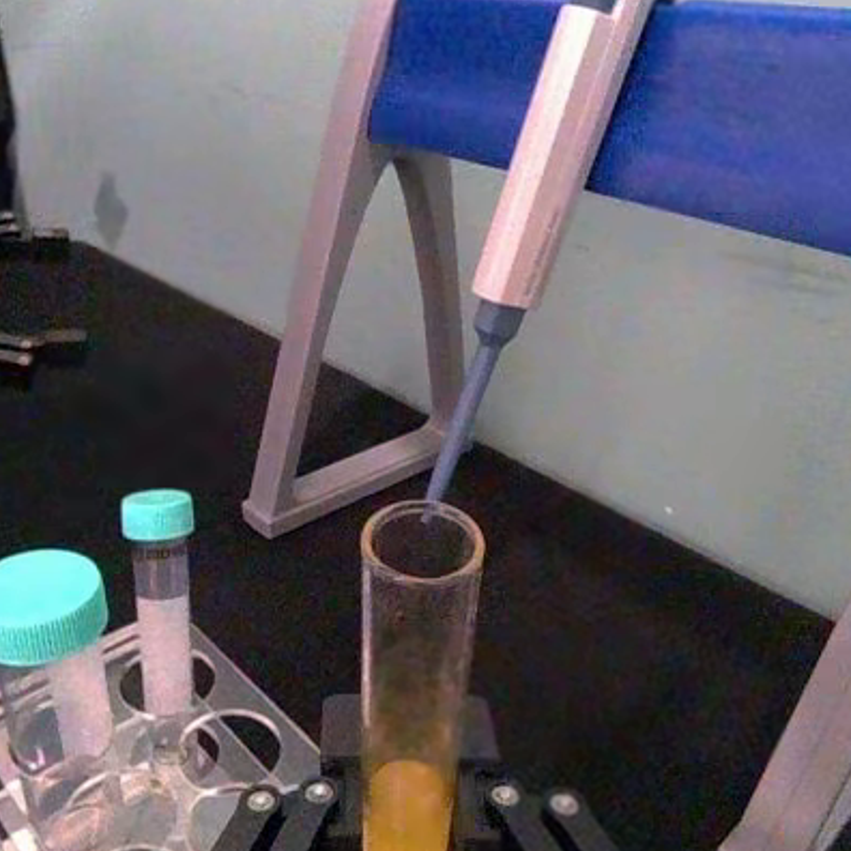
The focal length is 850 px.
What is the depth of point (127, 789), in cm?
25.0
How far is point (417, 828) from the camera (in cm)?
14.2
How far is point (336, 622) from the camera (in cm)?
40.0
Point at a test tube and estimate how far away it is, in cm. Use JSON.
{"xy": [426, 609], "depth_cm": 11.6}
